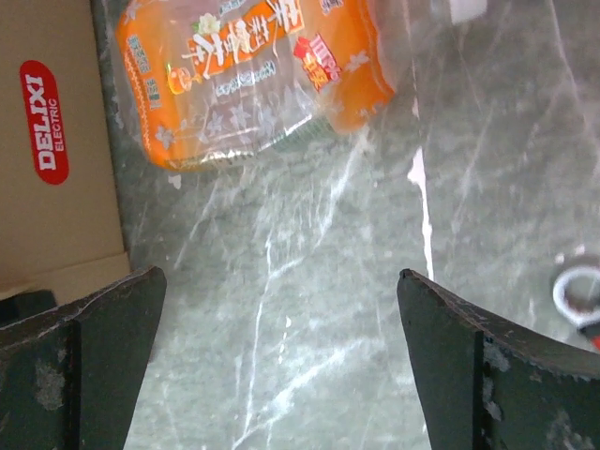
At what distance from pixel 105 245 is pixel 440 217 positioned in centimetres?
23.7

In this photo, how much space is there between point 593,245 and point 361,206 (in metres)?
0.129

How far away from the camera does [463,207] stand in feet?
0.785

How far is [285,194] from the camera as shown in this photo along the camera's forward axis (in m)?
0.279

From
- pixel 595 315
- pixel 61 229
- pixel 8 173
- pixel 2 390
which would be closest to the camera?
pixel 2 390

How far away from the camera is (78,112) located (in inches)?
11.33

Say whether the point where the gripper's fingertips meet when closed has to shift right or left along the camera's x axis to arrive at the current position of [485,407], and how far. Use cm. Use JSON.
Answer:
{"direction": "right", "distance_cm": 4.5}

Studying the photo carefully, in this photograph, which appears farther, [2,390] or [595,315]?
[595,315]

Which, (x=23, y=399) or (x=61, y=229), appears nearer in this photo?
(x=23, y=399)

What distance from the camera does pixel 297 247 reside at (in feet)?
0.919

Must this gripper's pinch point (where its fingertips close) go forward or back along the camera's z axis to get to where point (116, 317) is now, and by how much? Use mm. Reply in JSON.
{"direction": "back", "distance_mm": 40}

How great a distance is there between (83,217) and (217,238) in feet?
0.309

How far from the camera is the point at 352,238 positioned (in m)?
0.266

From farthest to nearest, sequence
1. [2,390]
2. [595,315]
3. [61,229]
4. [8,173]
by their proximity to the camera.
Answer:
[61,229] > [8,173] > [595,315] > [2,390]

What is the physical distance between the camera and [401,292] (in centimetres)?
14.5

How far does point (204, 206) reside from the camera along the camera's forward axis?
0.995 ft

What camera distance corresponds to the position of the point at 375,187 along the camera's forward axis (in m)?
0.256

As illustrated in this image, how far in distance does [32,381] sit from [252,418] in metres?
0.267

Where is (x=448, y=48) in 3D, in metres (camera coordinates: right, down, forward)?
(0.085, -0.101, 0.232)

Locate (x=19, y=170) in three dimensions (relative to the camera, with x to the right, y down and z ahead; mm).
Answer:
(-170, -33, 241)

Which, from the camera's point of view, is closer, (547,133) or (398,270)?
(547,133)

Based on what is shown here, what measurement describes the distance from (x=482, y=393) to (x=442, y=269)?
0.567ft

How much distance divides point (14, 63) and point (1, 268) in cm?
12.4

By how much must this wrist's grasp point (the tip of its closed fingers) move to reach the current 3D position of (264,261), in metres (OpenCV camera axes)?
(-0.018, 0.008, 0.142)

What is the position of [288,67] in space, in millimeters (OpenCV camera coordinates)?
(-6, -78, 202)

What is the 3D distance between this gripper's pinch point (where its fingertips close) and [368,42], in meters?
0.120

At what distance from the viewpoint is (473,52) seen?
227 millimetres
